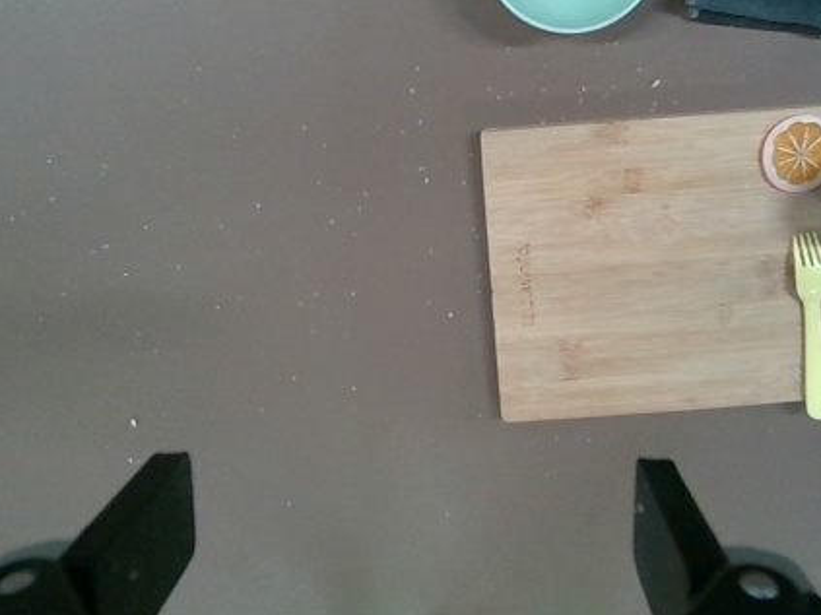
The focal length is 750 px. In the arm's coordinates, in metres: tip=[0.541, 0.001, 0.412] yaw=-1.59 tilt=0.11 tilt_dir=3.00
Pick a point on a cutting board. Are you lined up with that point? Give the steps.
Cutting board: at (645, 297)
Spot straight below the gripper: (457, 160)
Gap right in the picture ≈ 0.143 m
Gap up in the picture ≈ -0.105 m
Picture right, in the arm's axes = (cos(yaw), sin(yaw)) = (cos(-1.59), sin(-1.59)) = (-0.019, -1.000)
Picture up, in the arm's axes = (-sin(yaw), cos(yaw)) = (1.000, -0.019)
Move = gap right × picture right + gap up × picture up = 0.143 × (-0.019, -1.000) + (-0.105) × (1.000, -0.019) = (-0.108, -0.141) m
Target = tip + move = (0.541, 0.001) + (-0.108, -0.141) = (0.433, -0.140) m
Length of the move = √((-0.108)² + (-0.141)²) = 0.178 m
Lined up (within 0.02 m)? 0.178 ≥ 0.02, so no
